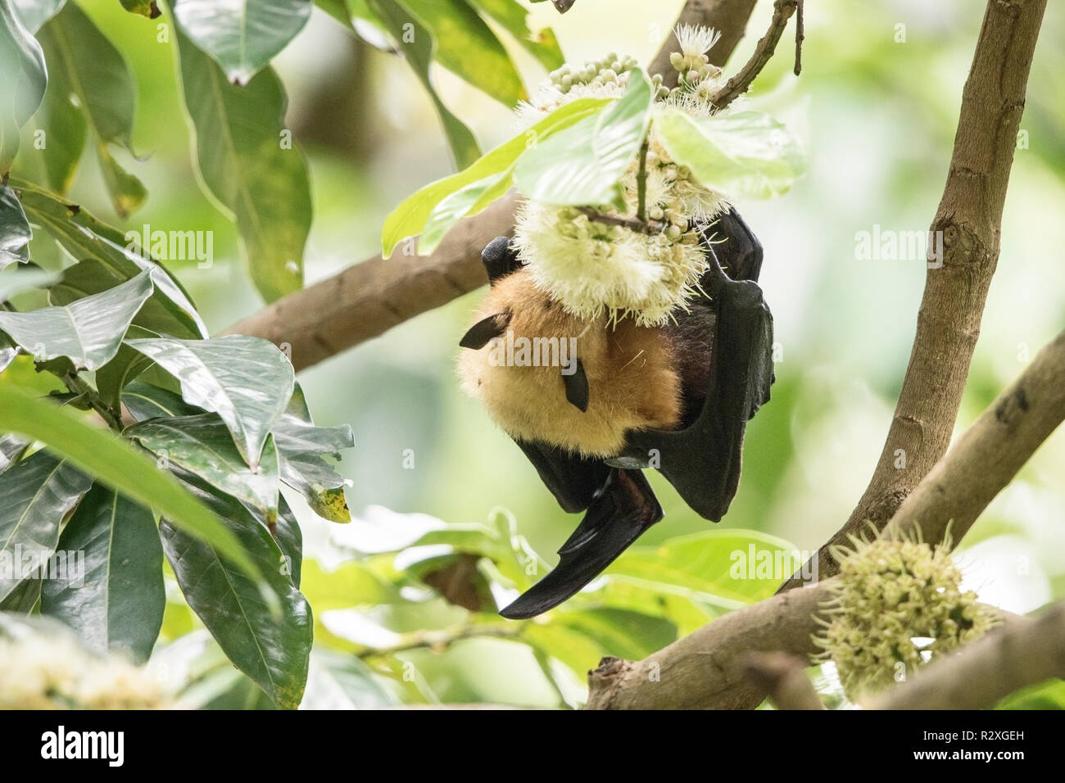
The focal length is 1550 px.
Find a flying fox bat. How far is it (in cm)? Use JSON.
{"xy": [625, 402], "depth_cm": 88.9}
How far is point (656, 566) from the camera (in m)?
1.03
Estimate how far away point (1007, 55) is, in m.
0.78
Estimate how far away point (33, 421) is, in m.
0.57
